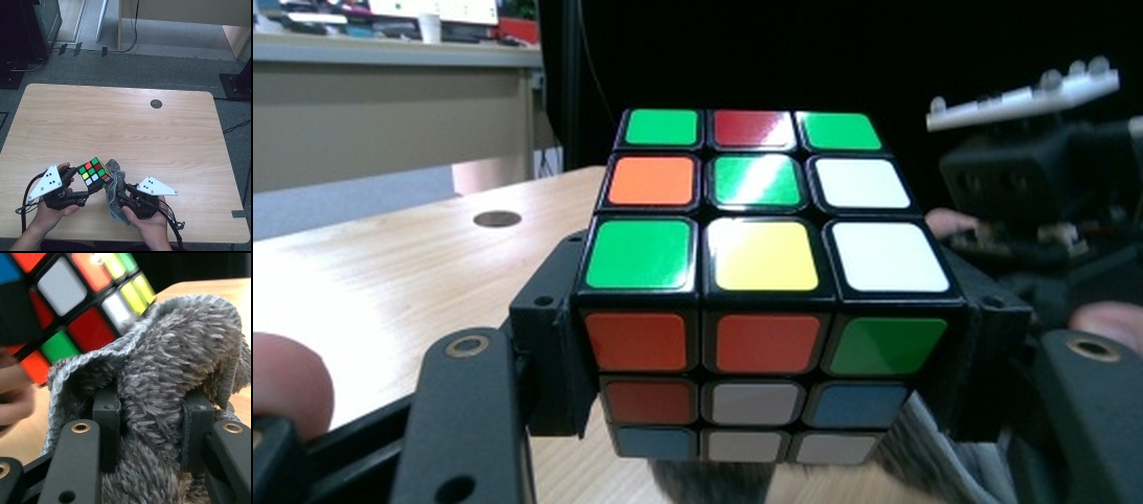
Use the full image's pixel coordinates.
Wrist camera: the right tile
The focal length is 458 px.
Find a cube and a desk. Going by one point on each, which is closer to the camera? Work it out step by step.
Cube: pixel (761, 315), depth ≈ 7.1 cm
Desk: pixel (380, 95), depth ≈ 140.7 cm
Depths: 7.1 < 140.7
Answer: cube
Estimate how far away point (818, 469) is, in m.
0.25
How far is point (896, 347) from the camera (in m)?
0.08
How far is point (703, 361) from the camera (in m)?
0.08
